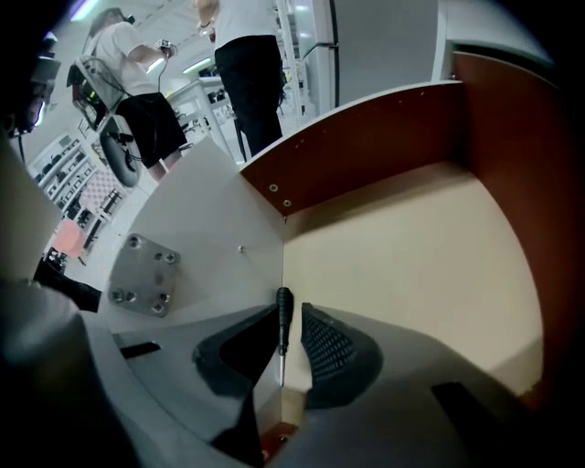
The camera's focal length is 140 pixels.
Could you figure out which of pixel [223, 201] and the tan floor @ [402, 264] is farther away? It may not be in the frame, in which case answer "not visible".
Pixel [223, 201].
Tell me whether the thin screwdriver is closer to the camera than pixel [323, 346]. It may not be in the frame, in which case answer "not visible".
No.
